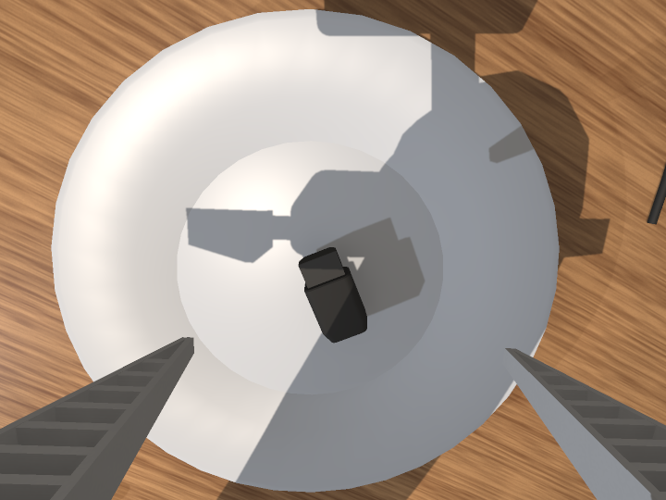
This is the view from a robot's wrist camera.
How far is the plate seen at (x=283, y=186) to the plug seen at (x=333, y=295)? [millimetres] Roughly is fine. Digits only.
56
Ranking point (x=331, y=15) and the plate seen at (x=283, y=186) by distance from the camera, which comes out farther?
plate seen at (x=283, y=186)
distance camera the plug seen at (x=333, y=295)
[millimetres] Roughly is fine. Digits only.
187
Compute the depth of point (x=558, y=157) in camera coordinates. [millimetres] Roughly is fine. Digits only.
194
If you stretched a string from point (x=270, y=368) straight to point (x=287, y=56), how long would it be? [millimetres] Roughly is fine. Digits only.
151
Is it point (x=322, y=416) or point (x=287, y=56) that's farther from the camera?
point (x=322, y=416)
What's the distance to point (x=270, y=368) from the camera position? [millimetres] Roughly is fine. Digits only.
214
